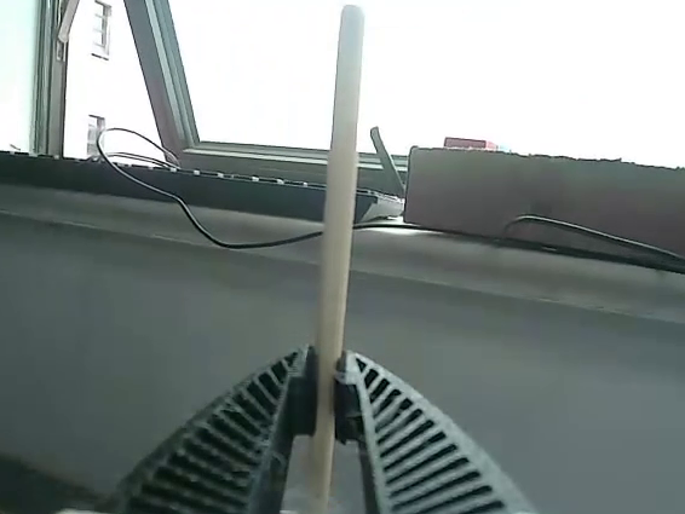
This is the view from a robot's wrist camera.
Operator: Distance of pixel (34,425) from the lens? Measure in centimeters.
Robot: That's 54 centimeters.
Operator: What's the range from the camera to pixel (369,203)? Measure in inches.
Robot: Approximately 14 inches.
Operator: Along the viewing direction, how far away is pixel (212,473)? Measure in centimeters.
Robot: Its depth is about 9 centimeters.
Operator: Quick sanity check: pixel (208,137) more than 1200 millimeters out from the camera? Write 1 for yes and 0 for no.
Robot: 0
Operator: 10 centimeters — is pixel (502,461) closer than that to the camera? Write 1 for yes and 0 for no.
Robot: 0
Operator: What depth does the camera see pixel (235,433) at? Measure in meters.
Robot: Its depth is about 0.10 meters.
